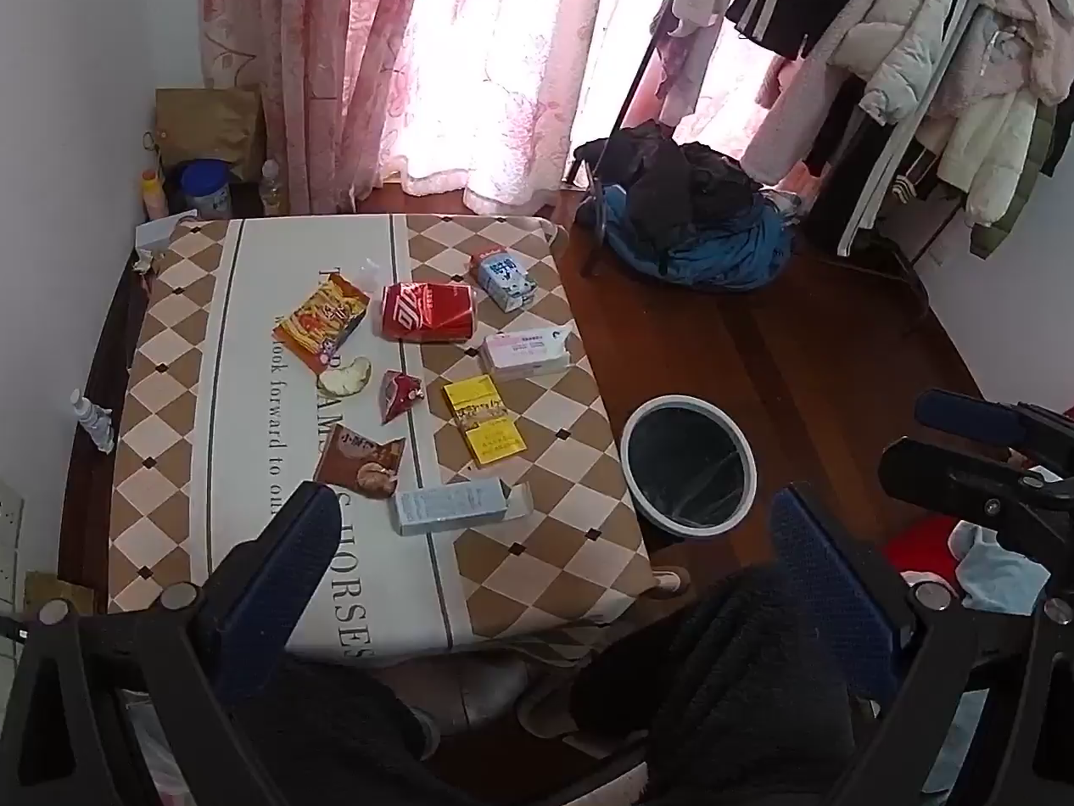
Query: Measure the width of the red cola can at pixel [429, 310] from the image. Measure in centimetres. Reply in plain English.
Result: To fit around the red cola can at pixel [429, 310], the fingers should spread 7.2 cm.
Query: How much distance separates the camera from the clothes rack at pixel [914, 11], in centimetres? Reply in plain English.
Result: In camera coordinates, the clothes rack at pixel [914, 11] has a depth of 75.9 cm.
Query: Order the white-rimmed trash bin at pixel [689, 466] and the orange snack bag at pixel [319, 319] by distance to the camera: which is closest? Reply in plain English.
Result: Of the orange snack bag at pixel [319, 319] and the white-rimmed trash bin at pixel [689, 466], the one nearer the lens is the orange snack bag.
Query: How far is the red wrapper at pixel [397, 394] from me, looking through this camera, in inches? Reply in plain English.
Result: The distance between the lens and the red wrapper at pixel [397, 394] is 20.8 in.
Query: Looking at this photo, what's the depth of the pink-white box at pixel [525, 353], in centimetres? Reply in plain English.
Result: The camera sees the pink-white box at pixel [525, 353] at a depth of 59.9 cm.
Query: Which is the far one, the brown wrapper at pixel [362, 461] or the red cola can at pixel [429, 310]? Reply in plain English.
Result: Checking the brown wrapper at pixel [362, 461] against the red cola can at pixel [429, 310], the farther from the camera turns out to be the red cola can.
